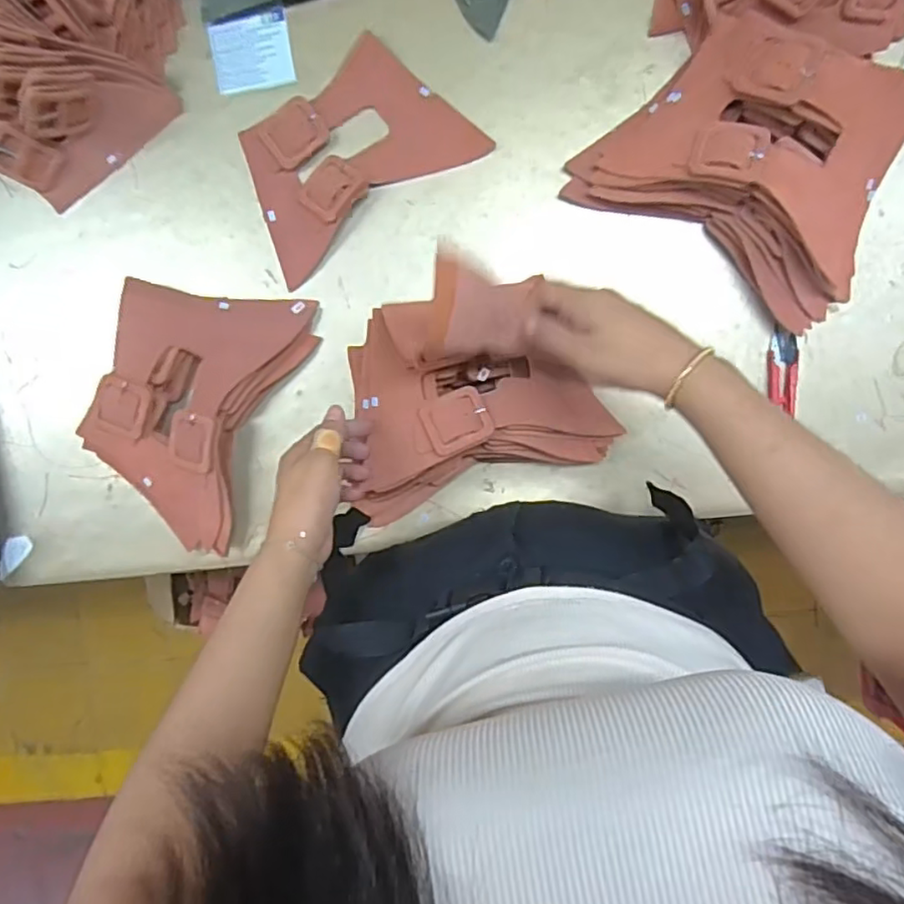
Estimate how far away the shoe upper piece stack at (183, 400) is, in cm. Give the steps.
Edge pixels: (271, 300), (189, 551)
Real size ≈ 24.3 cm
Apparent size = √((271 − 189)² + (551 − 300)²) = 264 px
Focal length ≈ 630 px
Depth = focal length × real size ÷ apparent size = 630 × 24.3 ÷ 264 = 58.0 cm
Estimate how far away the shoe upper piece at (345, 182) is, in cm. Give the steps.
Edge pixels: (286, 287), (494, 141)
Real size ≈ 22.2 cm
Apparent size = √((494 − 286)² + (287 − 141)²) = 254 px
Depth = focal length × real size ÷ apparent size = 630 × 22.2 ÷ 254 = 55.1 cm
